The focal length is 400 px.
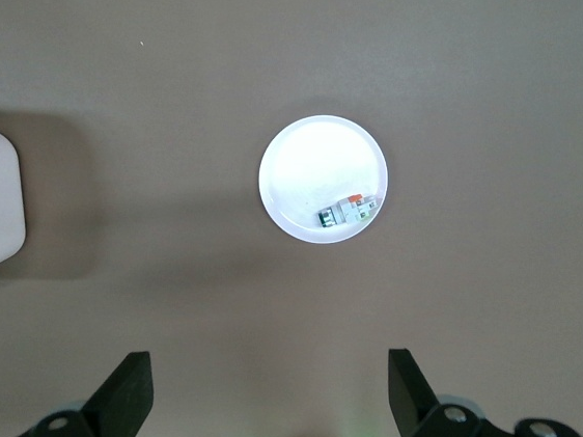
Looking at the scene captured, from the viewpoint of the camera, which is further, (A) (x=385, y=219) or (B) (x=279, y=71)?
(A) (x=385, y=219)

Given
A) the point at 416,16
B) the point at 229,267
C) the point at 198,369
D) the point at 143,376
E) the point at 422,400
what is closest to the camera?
the point at 422,400

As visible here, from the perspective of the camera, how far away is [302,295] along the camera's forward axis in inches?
24.90

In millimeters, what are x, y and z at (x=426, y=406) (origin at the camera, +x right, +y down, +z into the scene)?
(38, 53, 114)

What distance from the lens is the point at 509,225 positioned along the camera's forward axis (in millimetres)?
597

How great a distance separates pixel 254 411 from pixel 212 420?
7.6 cm

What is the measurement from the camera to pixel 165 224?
0.616m

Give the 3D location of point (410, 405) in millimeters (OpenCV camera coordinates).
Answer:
(36, 56, 120)

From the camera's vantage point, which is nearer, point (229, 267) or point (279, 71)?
point (279, 71)

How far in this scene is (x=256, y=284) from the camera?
2.073 feet

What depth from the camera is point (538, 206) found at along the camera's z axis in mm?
589

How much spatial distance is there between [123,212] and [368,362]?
45.5 cm

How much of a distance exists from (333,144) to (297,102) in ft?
0.261

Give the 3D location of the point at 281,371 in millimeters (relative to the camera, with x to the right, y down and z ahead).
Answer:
(-16, 250, 663)

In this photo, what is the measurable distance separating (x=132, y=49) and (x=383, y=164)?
0.391 metres

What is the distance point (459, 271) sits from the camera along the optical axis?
24.22 inches

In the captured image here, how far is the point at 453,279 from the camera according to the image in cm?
61.8

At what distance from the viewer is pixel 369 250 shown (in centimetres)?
61.3

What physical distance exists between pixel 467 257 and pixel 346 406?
0.316 metres

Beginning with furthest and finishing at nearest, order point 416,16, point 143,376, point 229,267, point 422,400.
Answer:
point 229,267 > point 416,16 > point 143,376 > point 422,400

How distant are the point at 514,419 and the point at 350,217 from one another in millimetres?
456

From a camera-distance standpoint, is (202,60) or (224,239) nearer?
(202,60)

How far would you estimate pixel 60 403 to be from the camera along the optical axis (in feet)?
2.271
